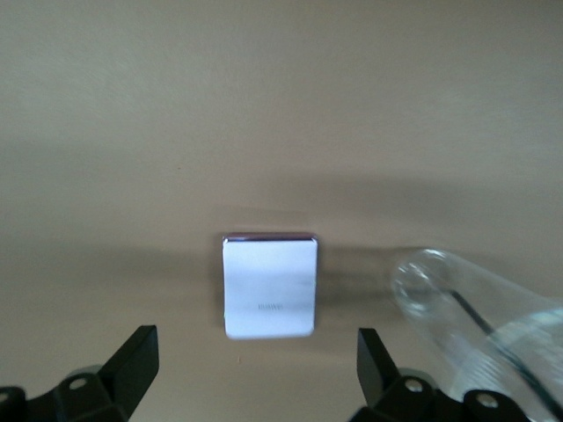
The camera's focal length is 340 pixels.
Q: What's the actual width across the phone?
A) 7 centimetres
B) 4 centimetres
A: A
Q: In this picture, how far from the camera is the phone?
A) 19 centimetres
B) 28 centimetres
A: B
